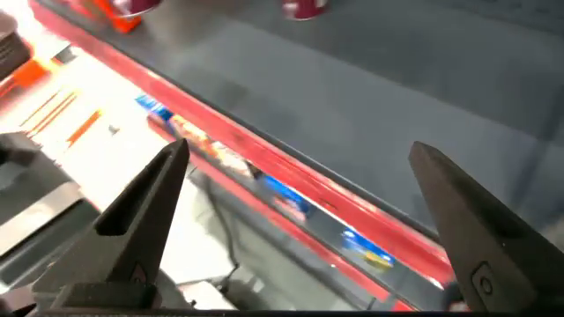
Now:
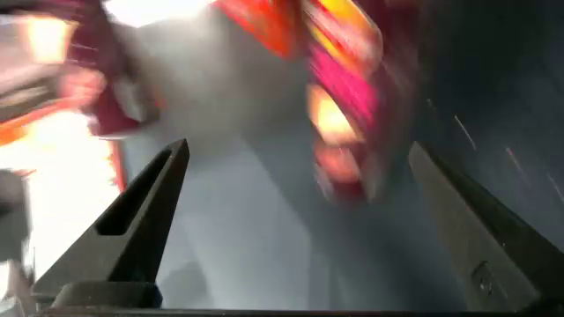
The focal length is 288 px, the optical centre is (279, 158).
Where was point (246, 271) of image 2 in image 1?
[261, 69]
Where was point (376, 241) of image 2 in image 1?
[334, 25]
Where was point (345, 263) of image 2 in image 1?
[321, 42]
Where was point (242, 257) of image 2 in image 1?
[255, 64]
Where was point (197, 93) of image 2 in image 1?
out of view
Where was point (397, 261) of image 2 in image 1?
[350, 29]
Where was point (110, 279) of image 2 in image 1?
on the gripper
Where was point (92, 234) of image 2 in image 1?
on the gripper
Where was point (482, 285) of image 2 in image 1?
on the gripper
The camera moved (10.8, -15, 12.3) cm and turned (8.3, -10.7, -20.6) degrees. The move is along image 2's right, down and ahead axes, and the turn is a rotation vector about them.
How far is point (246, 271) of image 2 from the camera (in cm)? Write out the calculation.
In image 1: (261, 69)
Lens distortion: small
With the camera's turn undone = (261, 69) rotated by (-8.3, 10.7, 20.6) degrees = (338, 120)
Parallax in y = 120 - 271 = -151 px
Pixels from centre = 120 - 158 = -38 px
Depth = (focal length * move down - pixels from centre * move ahead) / parallax = (288 * (-15) - (-38) * 12.3) / (-151) = (-4320 - (-467.4)) / (-151) = -3852.6 / (-151) = 25.5 cm
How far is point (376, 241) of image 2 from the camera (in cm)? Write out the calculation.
In image 1: (334, 25)
Lens distortion: small
With the camera's turn undone = (334, 25) rotated by (-8.3, 10.7, 20.6) degrees = (425, 102)
Parallax in y = 102 - 241 = -139 px
Pixels from centre = 102 - 158 = -56 px
Depth = (focal length * move down - pixels from centre * move ahead) / parallax = (288 * (-15) - (-56) * 12.3) / (-139) = (-4320 - (-688.8)) / (-139) = -3631.2 / (-139) = 26.1 cm
